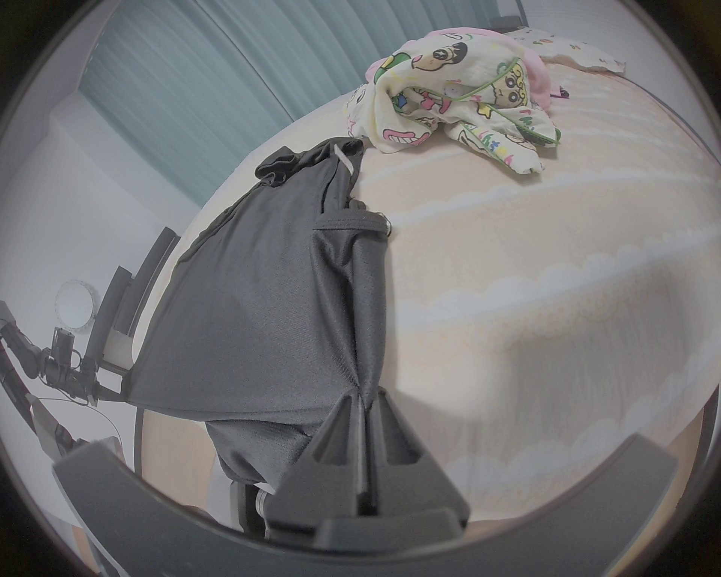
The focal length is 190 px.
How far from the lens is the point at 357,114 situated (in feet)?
0.56

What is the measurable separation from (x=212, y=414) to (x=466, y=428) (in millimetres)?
184

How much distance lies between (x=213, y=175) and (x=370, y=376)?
2.44 metres

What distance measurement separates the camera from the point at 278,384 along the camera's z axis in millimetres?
109

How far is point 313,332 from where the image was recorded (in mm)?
113

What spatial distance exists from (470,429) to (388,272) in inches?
3.61

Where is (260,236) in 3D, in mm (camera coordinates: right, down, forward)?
(-115, -61, 207)

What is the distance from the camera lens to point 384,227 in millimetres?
124

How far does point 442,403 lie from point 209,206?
0.90 m

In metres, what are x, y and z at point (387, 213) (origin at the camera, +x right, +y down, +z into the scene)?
(0.022, -0.058, 0.144)

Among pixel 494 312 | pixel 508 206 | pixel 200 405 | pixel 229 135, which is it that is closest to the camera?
pixel 494 312

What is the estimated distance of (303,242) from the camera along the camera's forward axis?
0.16m

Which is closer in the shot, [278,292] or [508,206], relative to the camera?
[508,206]

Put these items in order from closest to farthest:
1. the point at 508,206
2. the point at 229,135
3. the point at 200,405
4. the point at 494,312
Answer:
the point at 494,312, the point at 508,206, the point at 200,405, the point at 229,135

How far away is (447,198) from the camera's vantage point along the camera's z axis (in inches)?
4.94

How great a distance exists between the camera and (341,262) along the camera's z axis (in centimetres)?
11.9

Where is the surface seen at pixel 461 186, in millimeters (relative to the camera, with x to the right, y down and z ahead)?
(76, -77, 125)

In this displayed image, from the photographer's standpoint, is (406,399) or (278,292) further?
(278,292)

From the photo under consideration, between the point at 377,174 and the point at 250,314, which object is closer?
the point at 250,314

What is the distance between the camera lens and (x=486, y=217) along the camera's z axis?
10.5 centimetres

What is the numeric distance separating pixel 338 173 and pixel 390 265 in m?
0.14

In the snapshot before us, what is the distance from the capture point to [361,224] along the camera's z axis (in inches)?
4.55

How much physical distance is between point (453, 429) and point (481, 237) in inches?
3.97
